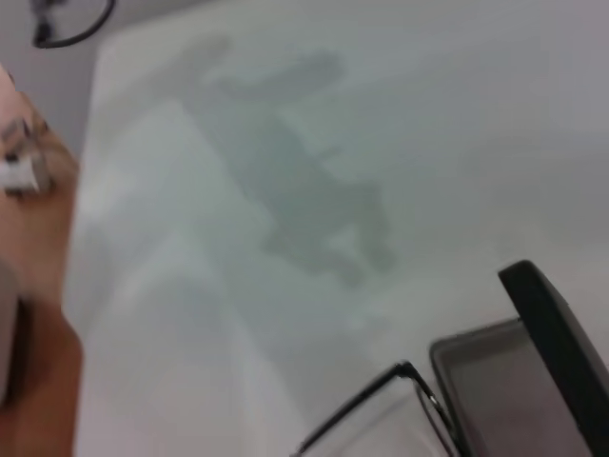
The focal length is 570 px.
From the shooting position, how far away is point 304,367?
0.357m

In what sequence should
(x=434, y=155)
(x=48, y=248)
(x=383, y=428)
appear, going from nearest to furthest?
1. (x=383, y=428)
2. (x=434, y=155)
3. (x=48, y=248)

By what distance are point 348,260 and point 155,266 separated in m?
0.146

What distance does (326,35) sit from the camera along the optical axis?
55.6cm

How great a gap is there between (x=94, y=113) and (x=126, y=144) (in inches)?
2.59

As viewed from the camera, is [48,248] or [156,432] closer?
[156,432]

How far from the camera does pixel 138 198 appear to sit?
18.78 inches

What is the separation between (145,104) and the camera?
552 mm

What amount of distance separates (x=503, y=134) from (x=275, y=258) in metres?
0.191

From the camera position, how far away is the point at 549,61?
46.0cm

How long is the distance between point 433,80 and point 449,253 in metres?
0.175

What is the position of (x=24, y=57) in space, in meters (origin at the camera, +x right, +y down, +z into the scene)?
(-0.339, -0.204, 0.687)

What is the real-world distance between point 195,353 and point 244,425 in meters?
0.061

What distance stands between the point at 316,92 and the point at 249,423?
290mm

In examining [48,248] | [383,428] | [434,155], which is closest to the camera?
[383,428]

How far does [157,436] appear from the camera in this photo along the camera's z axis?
351mm

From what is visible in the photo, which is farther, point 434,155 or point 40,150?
point 40,150

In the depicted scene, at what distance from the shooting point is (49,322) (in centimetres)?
132.1

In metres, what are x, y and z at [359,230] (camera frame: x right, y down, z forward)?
(0.034, 0.000, 0.408)

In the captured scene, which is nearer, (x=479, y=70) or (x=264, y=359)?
(x=264, y=359)

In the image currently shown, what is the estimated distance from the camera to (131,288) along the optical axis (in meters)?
0.423

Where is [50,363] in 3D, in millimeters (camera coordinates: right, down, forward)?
(-560, 286, 1253)

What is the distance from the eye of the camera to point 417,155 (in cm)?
43.6
